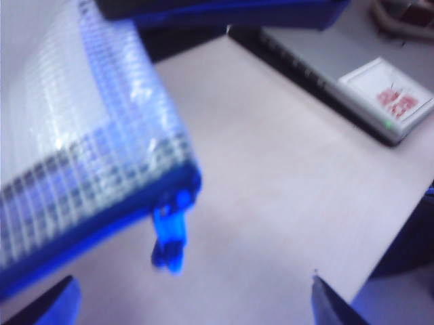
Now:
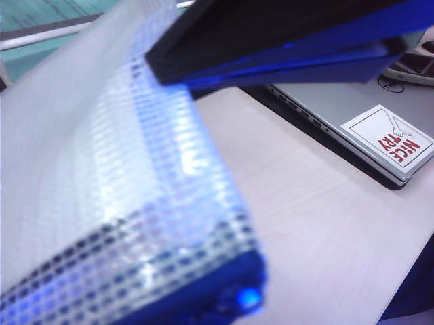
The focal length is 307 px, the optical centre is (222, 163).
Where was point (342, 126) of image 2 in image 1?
[339, 79]
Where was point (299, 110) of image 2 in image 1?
[295, 62]
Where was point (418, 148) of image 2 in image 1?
[416, 103]
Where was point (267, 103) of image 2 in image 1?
[261, 56]
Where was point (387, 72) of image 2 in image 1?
[387, 25]
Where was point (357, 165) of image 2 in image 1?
[353, 121]
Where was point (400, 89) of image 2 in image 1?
[401, 42]
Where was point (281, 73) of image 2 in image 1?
moved
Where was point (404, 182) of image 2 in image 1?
[400, 138]
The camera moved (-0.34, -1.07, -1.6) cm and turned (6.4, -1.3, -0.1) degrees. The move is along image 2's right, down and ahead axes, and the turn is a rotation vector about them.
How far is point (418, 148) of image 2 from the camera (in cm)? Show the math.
Match in image 1: (416, 103)
Lens distortion: small
Without the rotation = (416, 103) rotated by (-6.4, 1.3, 0.1) degrees = (423, 138)
Disparity in y = 138 - 148 = -10 px
Pixels from centre = 138 - 163 = -25 px
Depth = (focal length · move down - pixels from centre · move ahead) / disparity = (307 · (-1.07) - (-25) · (-1.6)) / (-10) = (-328.49 - 40) / (-10) = -368.49 / (-10) = 36.8 cm
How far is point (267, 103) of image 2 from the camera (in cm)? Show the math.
Match in image 1: (261, 56)
Lens distortion: small
Without the rotation = (261, 56) rotated by (-6.4, 1.3, 0.1) degrees = (267, 93)
Disparity in y = 93 - 103 = -10 px
Pixels from centre = 93 - 163 = -70 px
Depth = (focal length · move down - pixels from centre · move ahead) / disparity = (307 · (-1.07) - (-70) · (-1.6)) / (-10) = (-328.49 - 112) / (-10) = -440.49 / (-10) = 44.0 cm
